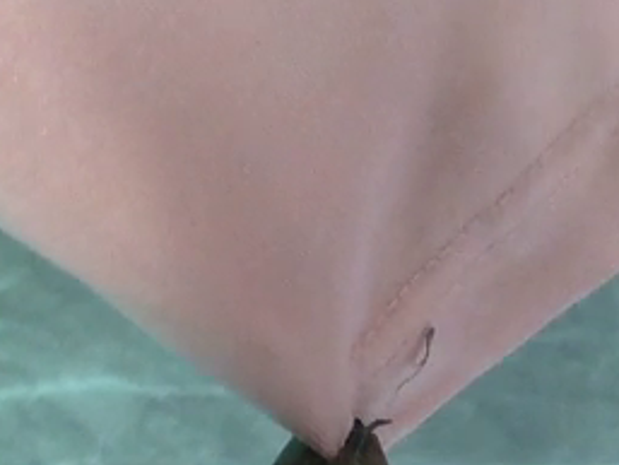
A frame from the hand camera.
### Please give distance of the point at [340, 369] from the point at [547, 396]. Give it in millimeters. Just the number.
64

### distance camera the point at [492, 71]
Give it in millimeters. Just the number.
131

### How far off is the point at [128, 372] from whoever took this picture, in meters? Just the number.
0.171

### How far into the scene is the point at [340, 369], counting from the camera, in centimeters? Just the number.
14.9

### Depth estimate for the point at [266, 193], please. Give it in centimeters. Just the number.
13.8

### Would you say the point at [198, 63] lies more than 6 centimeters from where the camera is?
yes

